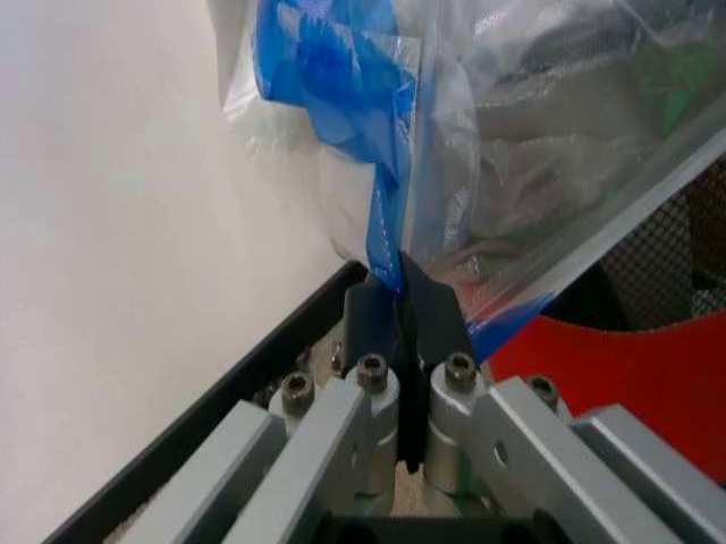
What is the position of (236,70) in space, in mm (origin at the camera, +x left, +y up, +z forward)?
(116, 140, 335)

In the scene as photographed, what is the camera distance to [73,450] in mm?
420

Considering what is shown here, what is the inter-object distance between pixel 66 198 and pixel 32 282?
73 millimetres

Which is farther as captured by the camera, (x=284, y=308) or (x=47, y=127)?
(x=284, y=308)

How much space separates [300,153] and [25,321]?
301 millimetres

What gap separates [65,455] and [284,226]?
0.32m

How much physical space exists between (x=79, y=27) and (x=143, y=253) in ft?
0.52

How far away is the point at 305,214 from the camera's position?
0.44 meters

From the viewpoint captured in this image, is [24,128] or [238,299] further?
[238,299]

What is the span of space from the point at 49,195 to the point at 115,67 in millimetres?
109

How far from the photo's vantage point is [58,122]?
0.32 m

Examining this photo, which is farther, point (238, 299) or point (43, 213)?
point (238, 299)

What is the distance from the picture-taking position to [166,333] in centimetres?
41.8

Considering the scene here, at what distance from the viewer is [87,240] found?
0.36 meters

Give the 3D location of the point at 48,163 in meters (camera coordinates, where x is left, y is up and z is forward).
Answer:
(0.282, 0.074, 0.325)

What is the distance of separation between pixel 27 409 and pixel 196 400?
0.544 feet

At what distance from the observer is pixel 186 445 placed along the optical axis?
0.47 metres

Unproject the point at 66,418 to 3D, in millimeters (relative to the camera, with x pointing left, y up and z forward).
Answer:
(331, -121, 405)

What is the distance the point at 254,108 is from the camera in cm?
34.9

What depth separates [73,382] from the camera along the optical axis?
0.40 m

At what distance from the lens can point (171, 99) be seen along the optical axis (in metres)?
0.35
